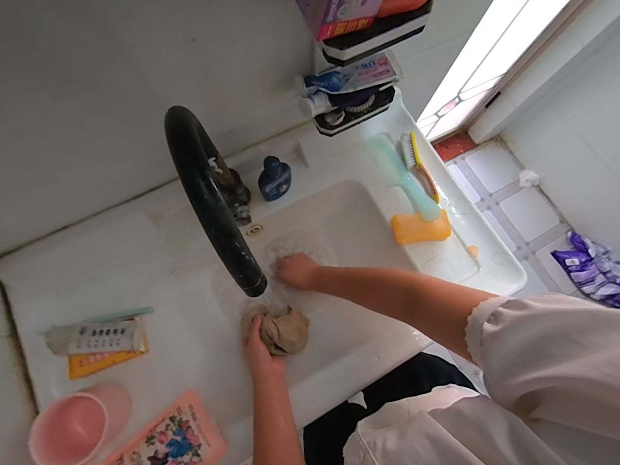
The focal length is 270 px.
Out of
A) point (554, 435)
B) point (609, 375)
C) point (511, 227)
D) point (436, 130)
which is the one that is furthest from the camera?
point (436, 130)

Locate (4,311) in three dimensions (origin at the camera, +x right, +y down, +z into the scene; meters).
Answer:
(-0.482, 0.125, 0.425)

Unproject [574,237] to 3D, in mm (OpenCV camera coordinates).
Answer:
(1426, 26, 1453)

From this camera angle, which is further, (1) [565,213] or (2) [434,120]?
(1) [565,213]

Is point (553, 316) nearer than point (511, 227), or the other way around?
point (553, 316)

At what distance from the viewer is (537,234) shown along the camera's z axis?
145.7 cm

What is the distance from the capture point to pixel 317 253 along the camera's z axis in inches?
23.53

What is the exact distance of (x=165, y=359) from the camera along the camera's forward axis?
0.445 metres

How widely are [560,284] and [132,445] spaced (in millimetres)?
1829

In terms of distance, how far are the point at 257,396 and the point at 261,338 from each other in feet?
0.285

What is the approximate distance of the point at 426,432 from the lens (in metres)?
0.216

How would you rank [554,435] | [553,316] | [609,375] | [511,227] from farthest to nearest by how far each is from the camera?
[511,227] > [553,316] > [554,435] > [609,375]

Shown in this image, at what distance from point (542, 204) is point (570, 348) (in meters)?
1.776

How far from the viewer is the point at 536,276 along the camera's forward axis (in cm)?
139.1

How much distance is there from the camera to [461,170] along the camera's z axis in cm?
155.8

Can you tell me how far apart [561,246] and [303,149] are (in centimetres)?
165.1

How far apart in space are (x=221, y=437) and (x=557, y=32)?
5.440ft

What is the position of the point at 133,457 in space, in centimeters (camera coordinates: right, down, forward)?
(-26.1, 33.5, 40.0)

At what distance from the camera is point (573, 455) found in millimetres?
149

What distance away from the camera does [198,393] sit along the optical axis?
0.439 metres

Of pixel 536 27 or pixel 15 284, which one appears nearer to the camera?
pixel 15 284

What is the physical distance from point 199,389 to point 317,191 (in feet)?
1.369

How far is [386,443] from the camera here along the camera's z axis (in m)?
0.245
